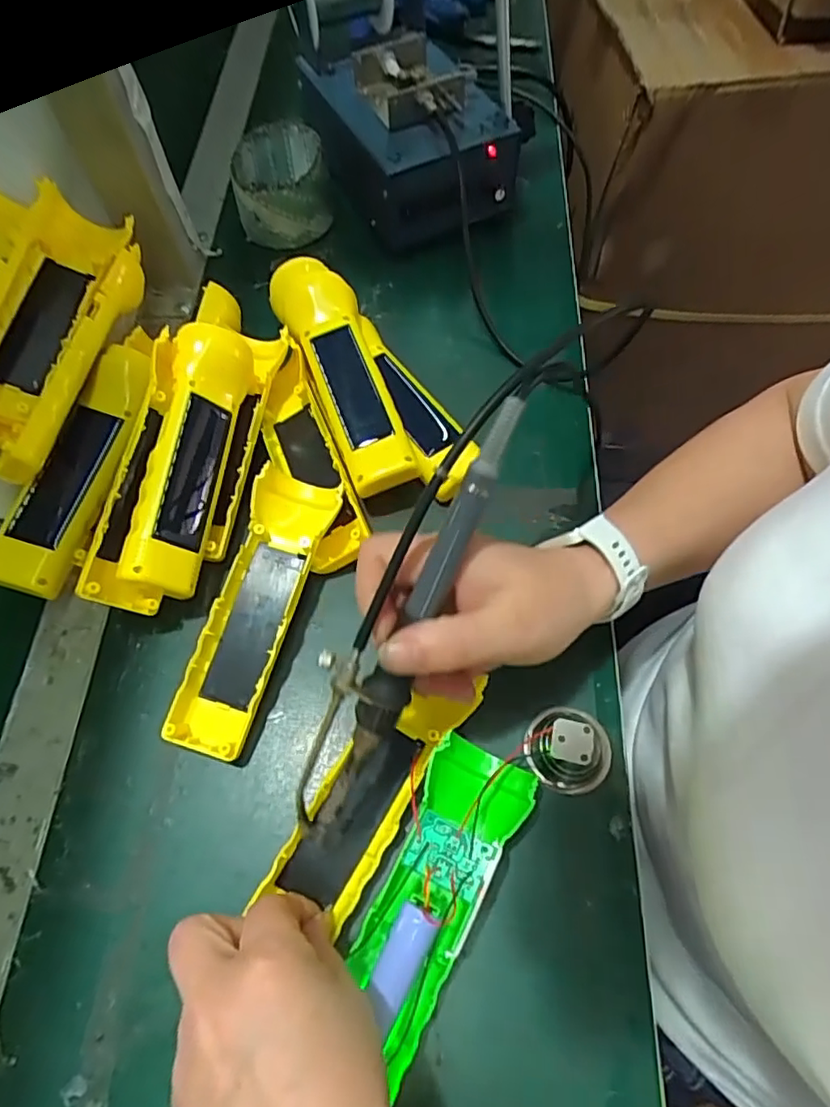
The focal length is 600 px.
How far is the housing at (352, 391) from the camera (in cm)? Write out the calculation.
Endpoints: (293, 258), (398, 485)
True size ≈ 16.8 cm
Apparent size = √((398 - 293)² + (485 - 258)²) = 250 px
Distance from the camera = focal length × true size / apparent size = 600 × 16.8 / 250 = 40.3 cm
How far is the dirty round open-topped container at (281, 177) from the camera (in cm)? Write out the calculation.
Endpoints: (283, 119), (283, 250)
True size ≈ 10.8 cm
Apparent size = 250 - 119 = 131 px
Distance from the camera = focal length × true size / apparent size = 600 × 10.8 / 131 = 49.5 cm
